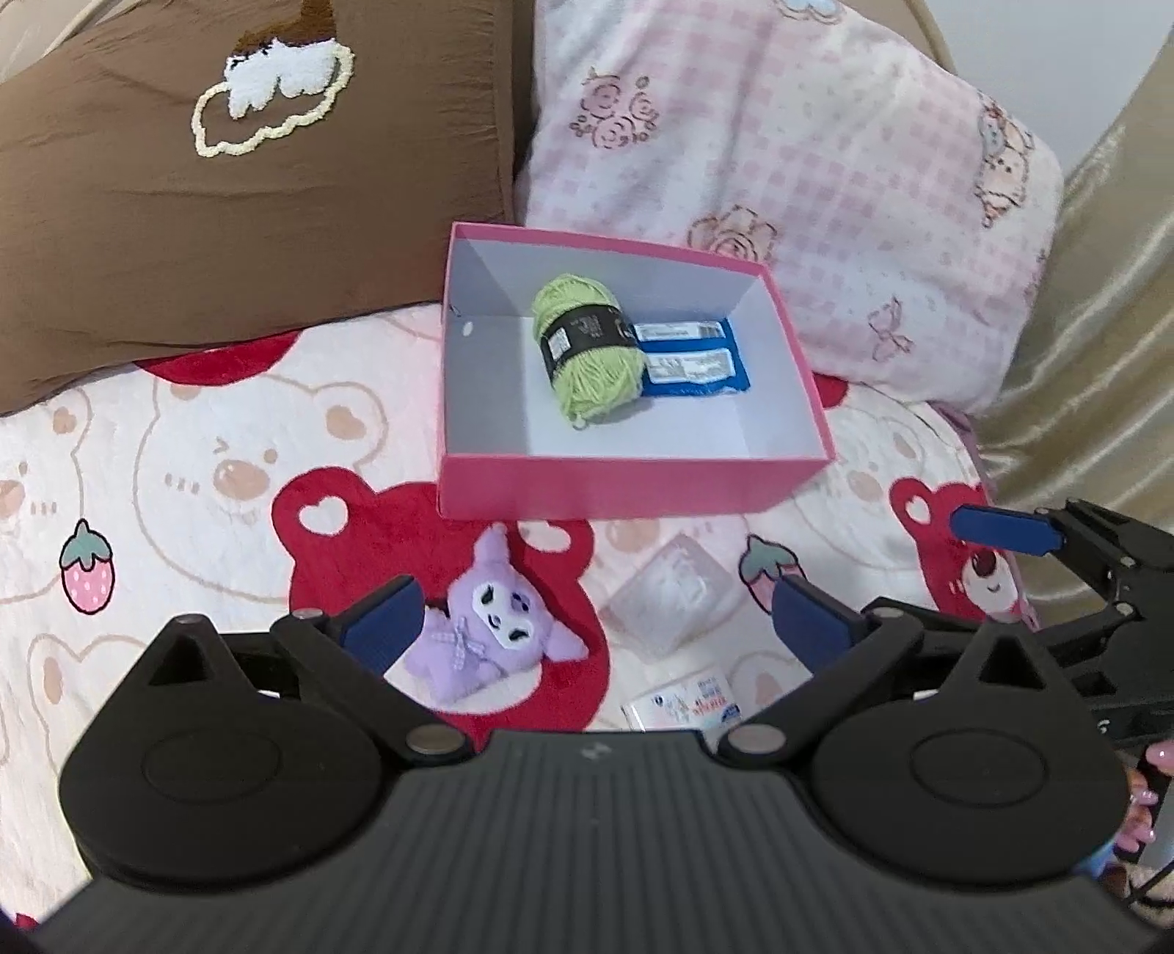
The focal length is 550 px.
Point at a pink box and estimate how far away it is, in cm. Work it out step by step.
Location: (511, 412)
Edges: (443, 370), (812, 377)
Apparent size = √((812 − 443)² + (377 − 370)²) = 369 px
Real size ≈ 28.0 cm
Depth = focal length × real size ÷ apparent size = 550 × 28.0 ÷ 369 = 41.7 cm
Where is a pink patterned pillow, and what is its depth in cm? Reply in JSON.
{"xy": [789, 133], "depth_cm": 36.3}
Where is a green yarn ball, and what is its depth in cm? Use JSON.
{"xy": [596, 382], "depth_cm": 38.1}
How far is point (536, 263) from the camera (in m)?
0.397
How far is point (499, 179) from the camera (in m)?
0.376
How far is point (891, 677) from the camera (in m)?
0.070
